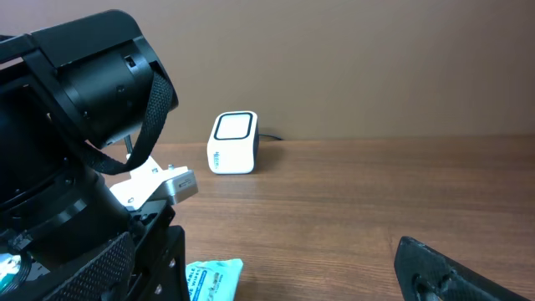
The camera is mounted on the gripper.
left or right from the jaws to the teal packet located at (212, 276):
left
the small white scanner located at (232, 141) side relative to gripper (left/right):
left
wrist-cam vertical offset from the gripper axis to the teal packet located at (212, 276):
16.0 centimetres down
tool tip to the small white scanner located at (232, 141) along axis:
39.7 centimetres
forward gap from the jaw tips along the gripper's pointing direction to the teal packet located at (212, 276):
12.4 centimetres
